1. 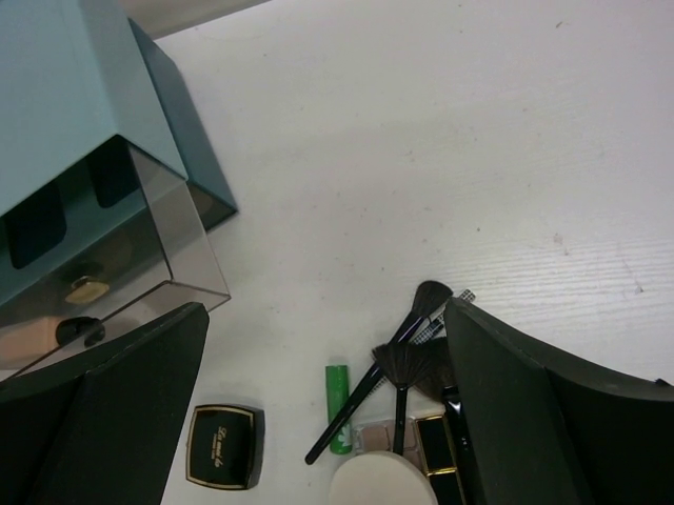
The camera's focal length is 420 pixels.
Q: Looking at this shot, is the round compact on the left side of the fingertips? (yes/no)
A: no
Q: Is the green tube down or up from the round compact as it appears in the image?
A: up
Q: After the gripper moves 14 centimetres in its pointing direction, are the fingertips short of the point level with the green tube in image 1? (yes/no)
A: no
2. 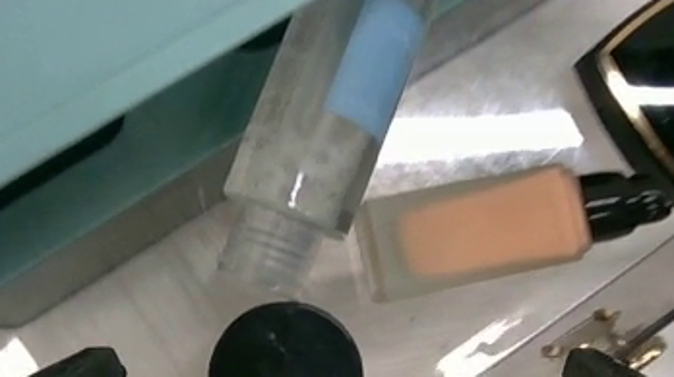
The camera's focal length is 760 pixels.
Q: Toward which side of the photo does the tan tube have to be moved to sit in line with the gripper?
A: left
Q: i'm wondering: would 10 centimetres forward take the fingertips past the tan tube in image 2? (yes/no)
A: yes
